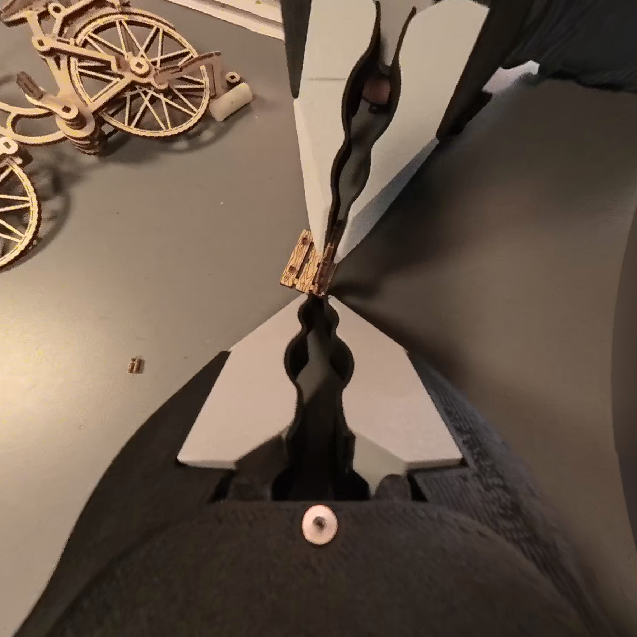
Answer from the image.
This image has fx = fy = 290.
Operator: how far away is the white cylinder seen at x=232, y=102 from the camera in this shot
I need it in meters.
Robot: Around 0.180 m
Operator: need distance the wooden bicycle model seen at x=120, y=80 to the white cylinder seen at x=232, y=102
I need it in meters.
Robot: Around 0.057 m
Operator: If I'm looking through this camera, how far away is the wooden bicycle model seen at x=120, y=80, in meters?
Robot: Around 0.159 m
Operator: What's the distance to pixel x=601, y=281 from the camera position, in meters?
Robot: Around 0.175 m
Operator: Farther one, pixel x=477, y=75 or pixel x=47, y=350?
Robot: Pixel x=47, y=350
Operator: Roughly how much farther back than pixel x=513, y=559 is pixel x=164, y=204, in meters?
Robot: Around 0.119 m
